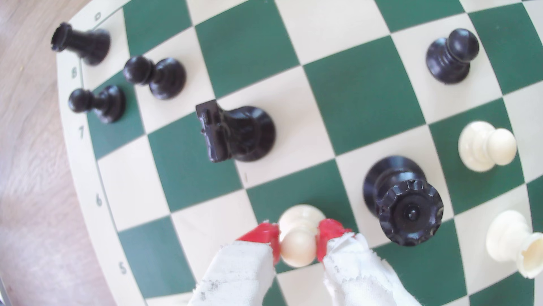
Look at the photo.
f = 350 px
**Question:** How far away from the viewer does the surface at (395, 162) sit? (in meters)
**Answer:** 0.122 meters

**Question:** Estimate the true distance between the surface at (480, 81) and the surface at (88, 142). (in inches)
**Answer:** 7.3 inches

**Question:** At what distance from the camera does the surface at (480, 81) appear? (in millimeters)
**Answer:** 114 millimeters

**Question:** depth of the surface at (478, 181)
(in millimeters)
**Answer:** 116 millimeters

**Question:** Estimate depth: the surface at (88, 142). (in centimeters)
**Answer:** 15.6 centimeters

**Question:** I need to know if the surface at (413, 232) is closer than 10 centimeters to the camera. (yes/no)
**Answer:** Yes

